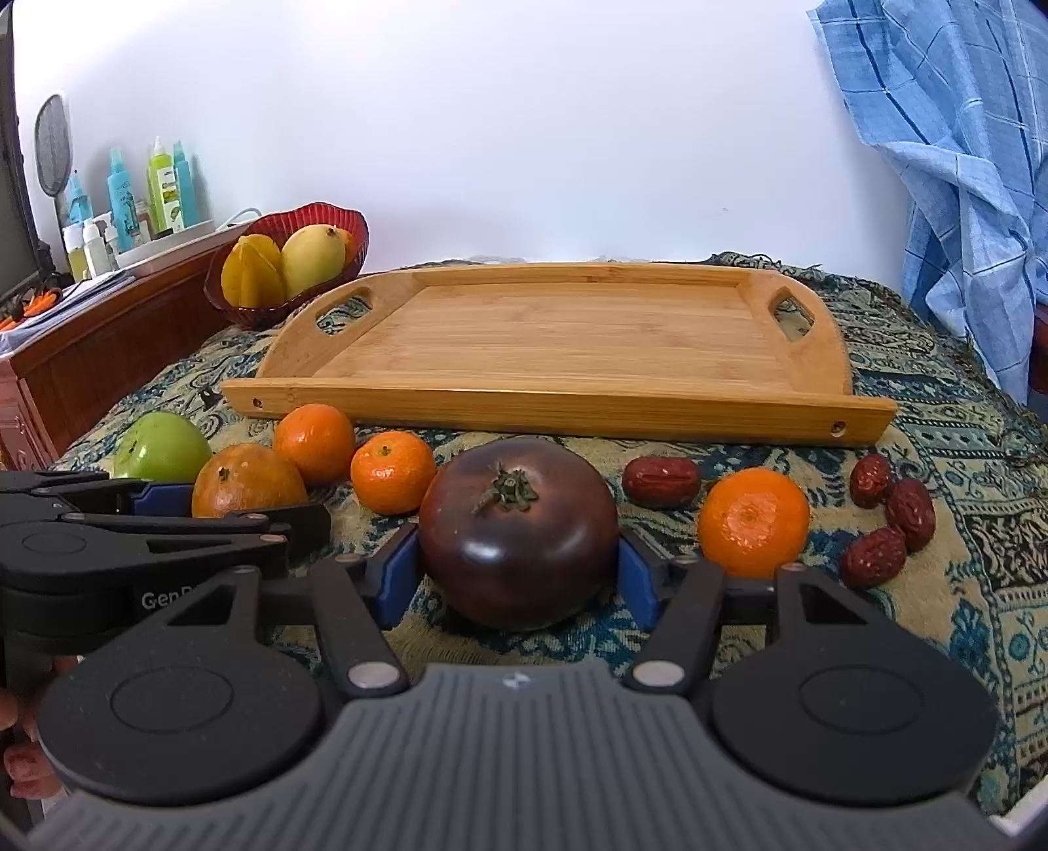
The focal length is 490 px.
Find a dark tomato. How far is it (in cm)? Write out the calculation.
Location: (518, 518)
Endpoints: (421, 548), (617, 520)
Apparent size = √((617 − 421)² + (548 − 520)²) = 198 px
Actual size ≈ 5.3 cm
Depth = focal length × actual size / apparent size = 490 × 5.3 / 198 = 13.1 cm
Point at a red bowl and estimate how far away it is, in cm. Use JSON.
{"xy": [278, 226], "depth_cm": 58.9}
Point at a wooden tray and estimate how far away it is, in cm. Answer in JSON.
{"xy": [609, 349], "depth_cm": 29.7}
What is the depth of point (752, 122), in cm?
51.7
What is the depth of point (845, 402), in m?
0.184
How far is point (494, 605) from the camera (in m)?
0.118
